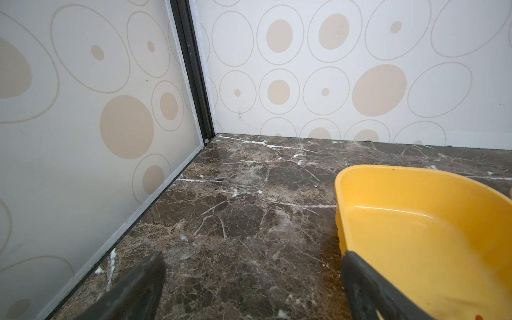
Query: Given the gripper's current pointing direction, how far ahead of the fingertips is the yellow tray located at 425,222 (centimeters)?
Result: 10.7 centimeters
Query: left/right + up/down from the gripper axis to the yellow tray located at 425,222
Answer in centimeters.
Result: 22.3 centimeters to the right, 8.3 centimeters down
